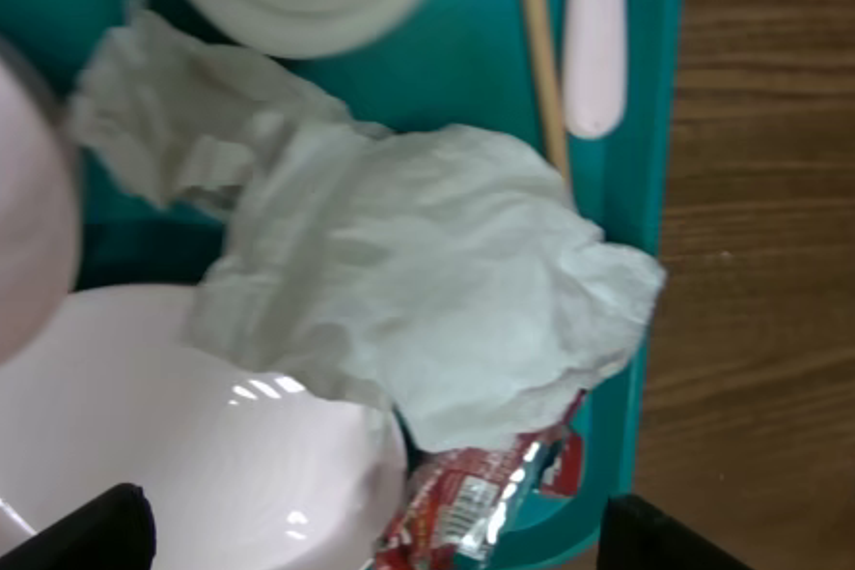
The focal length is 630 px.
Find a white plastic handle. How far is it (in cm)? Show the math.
Pixel: (597, 55)
Edge pixels: (566, 42), (626, 42)
Apparent span = 626 - 566 = 60 px
Real span ≈ 2.0 cm
Depth = focal length * real span / apparent span = 630 * 2.0 / 60 = 21.0 cm
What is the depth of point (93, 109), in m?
0.17
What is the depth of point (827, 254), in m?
0.26
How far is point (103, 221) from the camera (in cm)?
21.9
